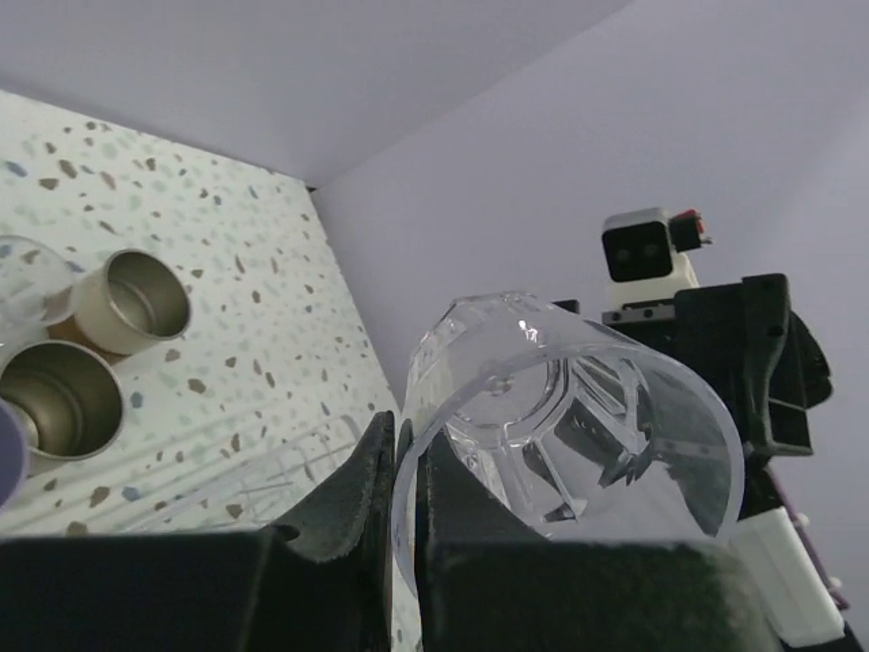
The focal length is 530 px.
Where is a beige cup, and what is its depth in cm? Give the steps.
Position in the image: (59, 387)
Opposite edges: (40, 342), (85, 456)
Apparent span = sqrt((85 - 40)**2 + (456 - 342)**2) = 123 px
True span ~ 7.8 cm
Distance = focal length * true span / apparent span = 530 * 7.8 / 123 = 33.6 cm
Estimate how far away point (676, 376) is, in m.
0.14
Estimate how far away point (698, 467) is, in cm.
15.1
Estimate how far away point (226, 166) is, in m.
0.72
